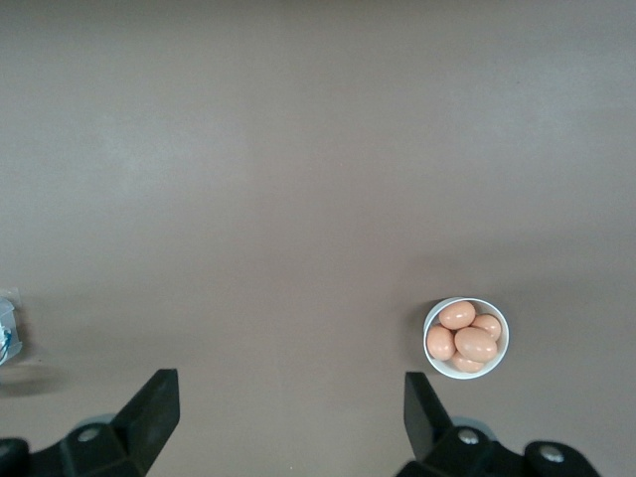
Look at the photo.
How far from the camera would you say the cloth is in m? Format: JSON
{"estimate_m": null}

does the spot at 116,316 exceed 0.74 meters in distance from the camera
Format: JSON
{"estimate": false}

What distance separates the spot at 351,251 from the camera in m? Format: JSON
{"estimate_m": 0.561}

Where in the image can you see the bowl? Format: JSON
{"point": [505, 348]}

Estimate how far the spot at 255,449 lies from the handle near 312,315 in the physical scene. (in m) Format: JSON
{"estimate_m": null}

